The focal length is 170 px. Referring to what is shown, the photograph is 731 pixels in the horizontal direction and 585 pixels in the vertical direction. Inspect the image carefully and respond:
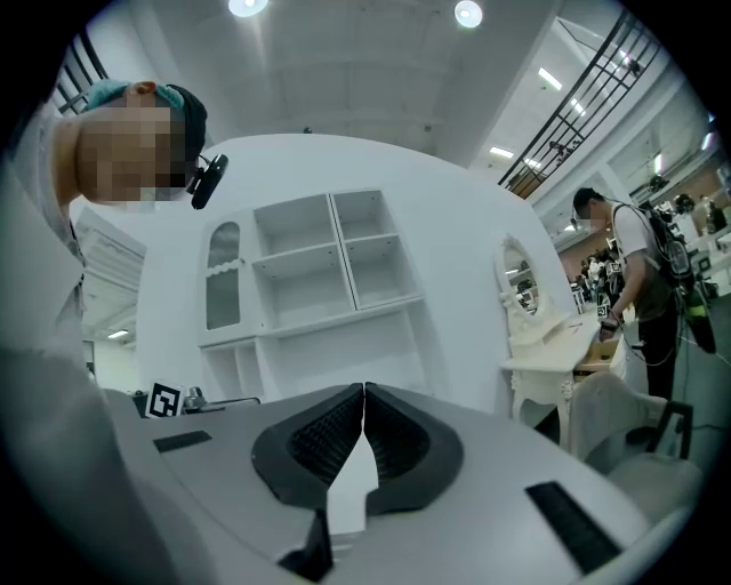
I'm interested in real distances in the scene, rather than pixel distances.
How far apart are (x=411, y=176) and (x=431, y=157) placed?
484 mm

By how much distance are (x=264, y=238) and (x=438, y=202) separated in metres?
1.21

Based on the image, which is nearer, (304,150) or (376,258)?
(376,258)

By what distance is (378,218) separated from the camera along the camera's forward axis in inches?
37.76

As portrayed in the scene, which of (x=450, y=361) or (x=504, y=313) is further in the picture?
(x=504, y=313)

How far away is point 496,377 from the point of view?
85.5 cm

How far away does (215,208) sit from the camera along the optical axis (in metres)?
0.97

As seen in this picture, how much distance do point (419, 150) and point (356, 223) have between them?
4.74 metres

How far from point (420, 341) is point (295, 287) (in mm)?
711

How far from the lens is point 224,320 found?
580 mm

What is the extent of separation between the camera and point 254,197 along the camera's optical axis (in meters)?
1.02

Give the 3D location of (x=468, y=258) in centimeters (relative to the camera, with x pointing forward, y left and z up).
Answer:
(104.2, -69.1, 26.1)

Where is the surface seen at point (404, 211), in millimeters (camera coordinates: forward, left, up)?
(1087, -266, 585)

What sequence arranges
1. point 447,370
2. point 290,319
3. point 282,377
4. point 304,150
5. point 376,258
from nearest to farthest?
point 447,370
point 282,377
point 290,319
point 376,258
point 304,150

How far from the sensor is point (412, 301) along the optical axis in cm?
68.8

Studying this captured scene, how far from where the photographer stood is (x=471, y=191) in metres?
1.25

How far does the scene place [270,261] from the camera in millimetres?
694
